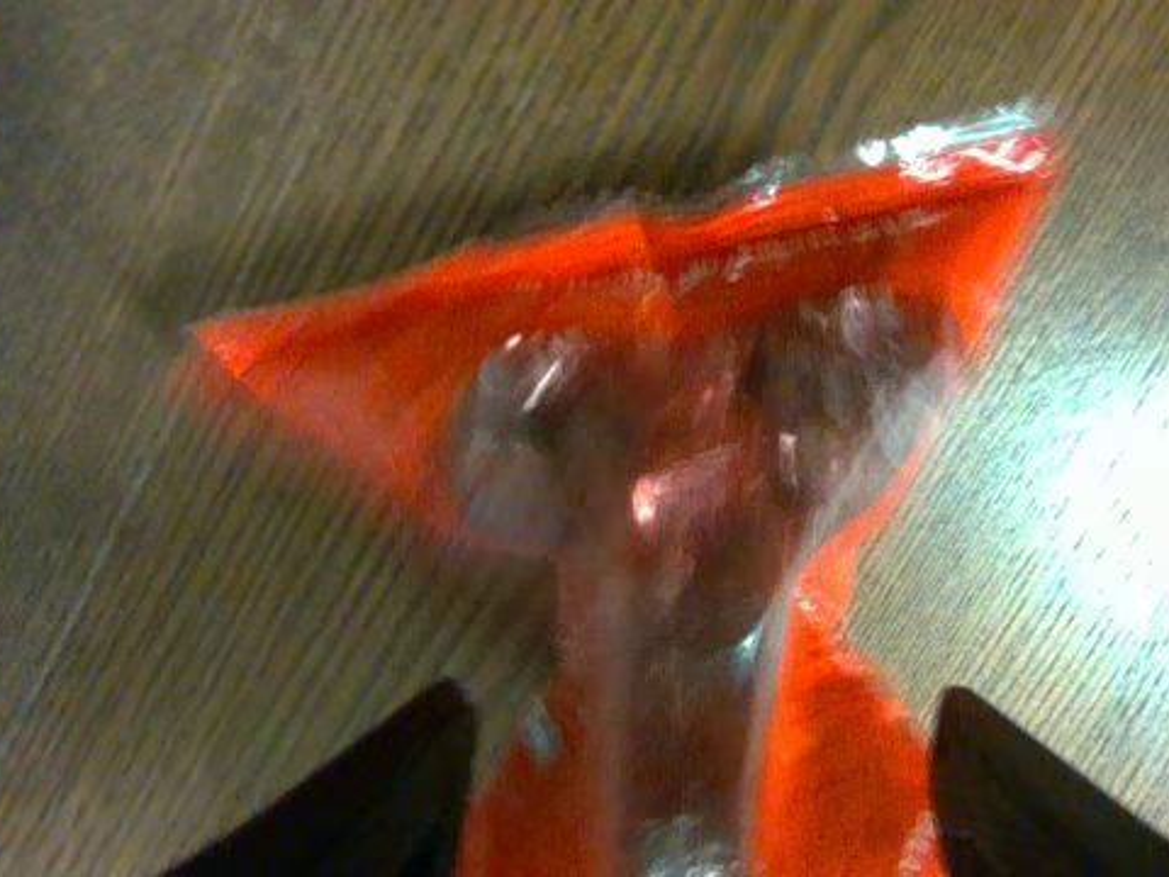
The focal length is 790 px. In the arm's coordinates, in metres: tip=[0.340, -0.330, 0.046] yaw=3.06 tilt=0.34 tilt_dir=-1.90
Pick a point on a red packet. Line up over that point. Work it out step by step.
Red packet: at (729, 488)
Where the gripper would land: (675, 612)
Error right in the image ~ 0.009 m
Error up in the image ~ 0.022 m
Image right, in the arm's axes = (cos(yaw), sin(yaw)) = (cos(3.06), sin(3.06)) = (-0.997, 0.082)
Image up, in the arm's axes = (-sin(yaw), cos(yaw)) = (-0.082, -0.997)
Move = error right * image right + error up * image up = 0.009 * (-0.997, 0.082) + 0.022 * (-0.082, -0.997) = (-0.011, -0.021) m
Target = tip + move = (0.340, -0.330) + (-0.011, -0.021) = (0.329, -0.351) m
Distance to move = sqrt((-0.011)**2 + (-0.021)**2) = 0.024 m
Lined up before moving (within 0.02 m)? 0.024 >= 0.02, so no
